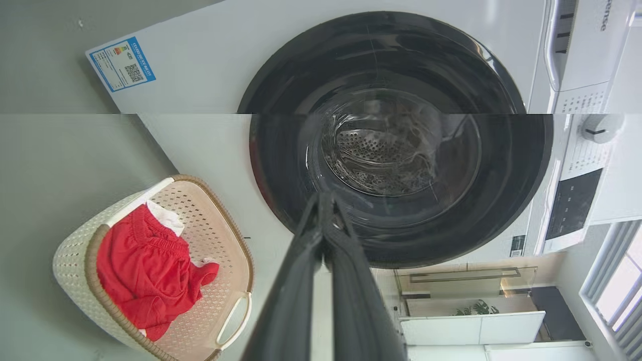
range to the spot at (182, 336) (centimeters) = 46.7
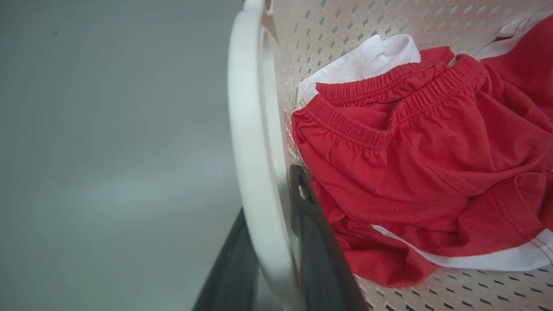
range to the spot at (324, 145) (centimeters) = 15.9
